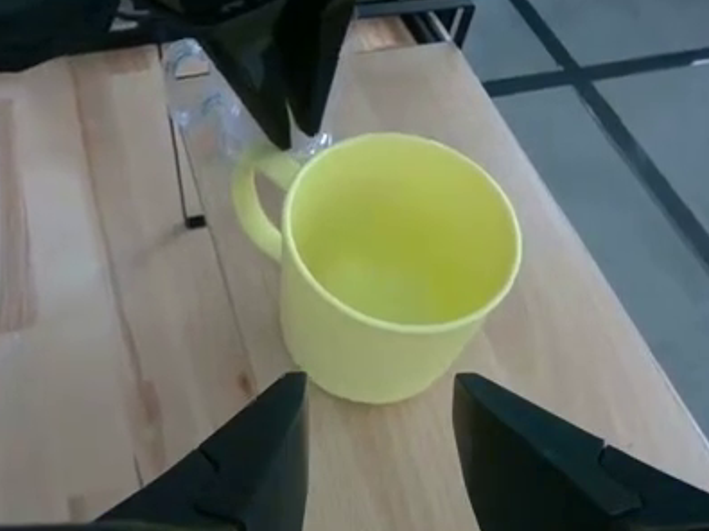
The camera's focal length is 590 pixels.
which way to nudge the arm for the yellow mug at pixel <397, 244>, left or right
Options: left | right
right
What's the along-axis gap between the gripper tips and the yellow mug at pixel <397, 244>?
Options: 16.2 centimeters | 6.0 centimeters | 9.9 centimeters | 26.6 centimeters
16.2 centimeters
